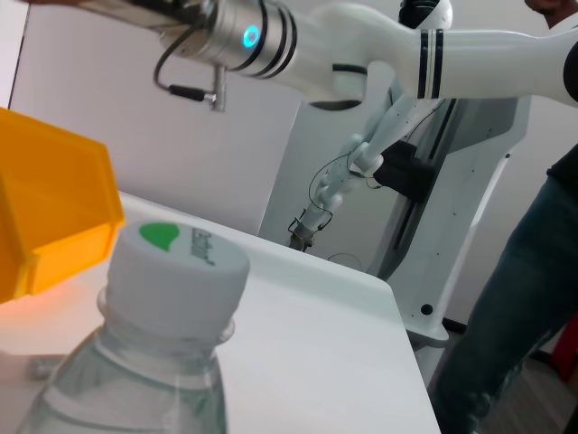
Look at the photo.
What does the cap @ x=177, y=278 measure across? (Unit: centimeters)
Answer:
Around 3.0 cm.
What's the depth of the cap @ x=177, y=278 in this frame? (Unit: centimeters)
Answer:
Around 11.9 cm.
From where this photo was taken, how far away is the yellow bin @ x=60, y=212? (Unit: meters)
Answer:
Around 0.487 m.
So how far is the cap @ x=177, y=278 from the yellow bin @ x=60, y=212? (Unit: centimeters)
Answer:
Around 40.7 cm.
